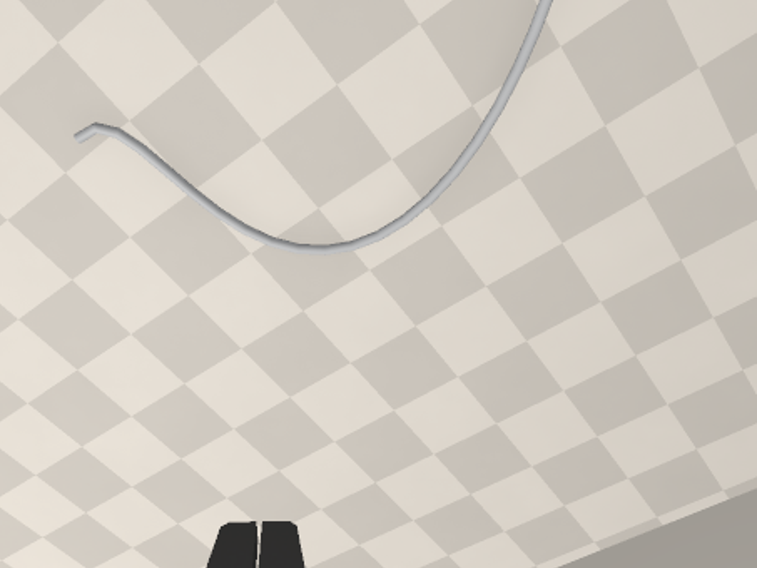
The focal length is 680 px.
### How far ahead of the fingertips is the spot at (x=313, y=4), measured along the gripper's pointing direction?
(A) 29.6 centimeters (B) 55.5 centimeters (C) 104.4 centimeters (D) 196.2 centimeters
(A)

### What's the forward offset of the spot at (x=477, y=0) from the fingertips along the tool axis?
(A) 29.1 centimeters (B) 62.5 centimeters
(A)

### Forward gap along the tool axis between gripper tips and the spot at (x=415, y=426)?
(A) 6.5 centimeters (B) 13.6 centimeters (C) 28.3 centimeters
(C)

